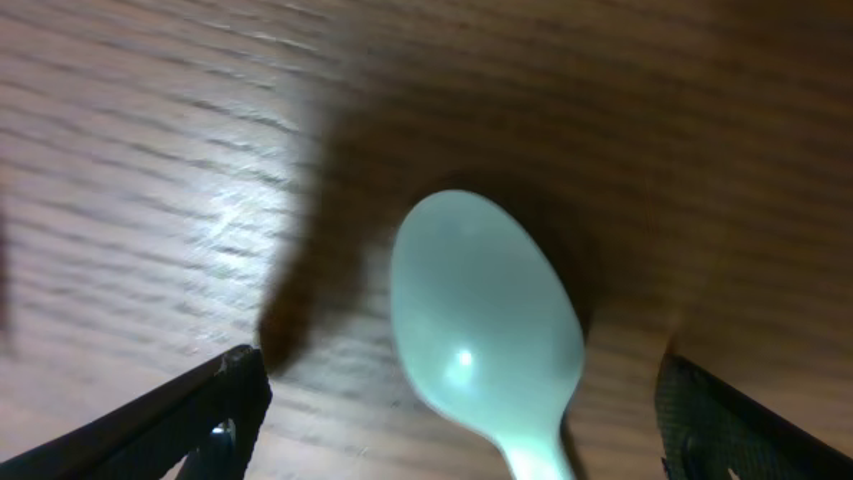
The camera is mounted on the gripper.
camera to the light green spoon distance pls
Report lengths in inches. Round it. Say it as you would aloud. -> Three inches.
